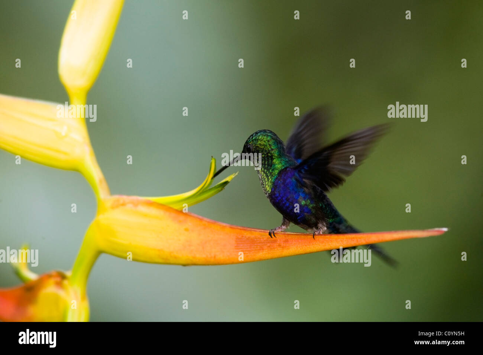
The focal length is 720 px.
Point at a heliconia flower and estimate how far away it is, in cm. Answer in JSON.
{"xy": [207, 237], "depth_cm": 29.6}
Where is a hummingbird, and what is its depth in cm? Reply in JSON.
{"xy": [310, 173], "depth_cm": 34.5}
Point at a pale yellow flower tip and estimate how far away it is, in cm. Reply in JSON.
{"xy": [195, 192], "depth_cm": 30.0}
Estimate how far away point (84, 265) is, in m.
0.302
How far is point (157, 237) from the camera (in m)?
0.298
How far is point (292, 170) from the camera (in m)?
0.344
